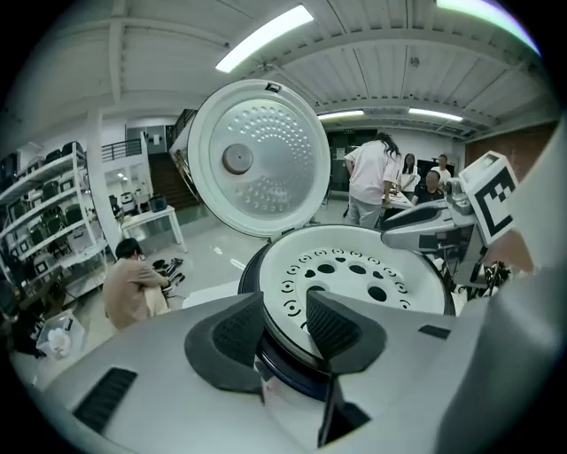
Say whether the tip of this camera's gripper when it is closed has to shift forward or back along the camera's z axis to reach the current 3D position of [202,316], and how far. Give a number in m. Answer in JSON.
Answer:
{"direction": "back", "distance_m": 0.049}

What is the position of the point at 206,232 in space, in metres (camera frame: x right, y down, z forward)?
(-1.608, 0.126, 2.542)

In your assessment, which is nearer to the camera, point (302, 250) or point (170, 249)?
point (302, 250)

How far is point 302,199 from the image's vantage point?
26.8 cm

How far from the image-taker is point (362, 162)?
1.086 m

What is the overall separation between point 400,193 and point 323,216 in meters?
1.724

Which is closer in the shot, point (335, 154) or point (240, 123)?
point (240, 123)

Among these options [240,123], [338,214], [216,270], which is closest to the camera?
[240,123]

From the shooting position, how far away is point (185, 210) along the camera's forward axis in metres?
3.600

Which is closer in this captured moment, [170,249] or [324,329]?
[324,329]

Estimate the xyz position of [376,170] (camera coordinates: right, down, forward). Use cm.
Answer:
(84.1, -51.6, 103.8)

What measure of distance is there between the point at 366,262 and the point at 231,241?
90.50 inches

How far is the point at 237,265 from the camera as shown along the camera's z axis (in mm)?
1654

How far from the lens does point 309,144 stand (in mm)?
244

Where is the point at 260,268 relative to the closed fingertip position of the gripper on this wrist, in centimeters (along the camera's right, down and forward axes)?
(-3.6, -0.5, 4.1)

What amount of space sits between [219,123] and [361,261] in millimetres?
289

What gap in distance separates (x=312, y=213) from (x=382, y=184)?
48.08 inches

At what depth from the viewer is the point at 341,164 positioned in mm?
4109

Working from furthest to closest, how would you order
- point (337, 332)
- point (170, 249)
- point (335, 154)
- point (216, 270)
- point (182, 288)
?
point (335, 154), point (170, 249), point (216, 270), point (182, 288), point (337, 332)

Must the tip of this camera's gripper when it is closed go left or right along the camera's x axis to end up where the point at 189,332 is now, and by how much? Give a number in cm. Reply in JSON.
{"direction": "left", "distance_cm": 5.3}

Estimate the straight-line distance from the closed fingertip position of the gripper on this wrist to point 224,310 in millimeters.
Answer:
60

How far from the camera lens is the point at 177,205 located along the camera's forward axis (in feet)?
11.781

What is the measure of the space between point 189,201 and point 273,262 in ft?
16.131

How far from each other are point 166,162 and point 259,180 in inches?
219.49

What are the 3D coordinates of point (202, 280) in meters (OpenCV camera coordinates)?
(-0.966, 0.636, 1.369)

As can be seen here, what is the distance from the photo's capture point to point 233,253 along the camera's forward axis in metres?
1.921

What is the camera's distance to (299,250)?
196 millimetres
